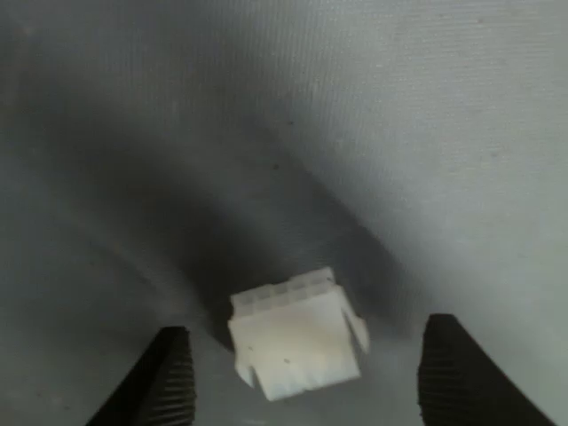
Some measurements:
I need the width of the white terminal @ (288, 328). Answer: I'd put it at 3.0cm.
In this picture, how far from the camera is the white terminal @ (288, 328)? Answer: Somewhere near 12.1cm.
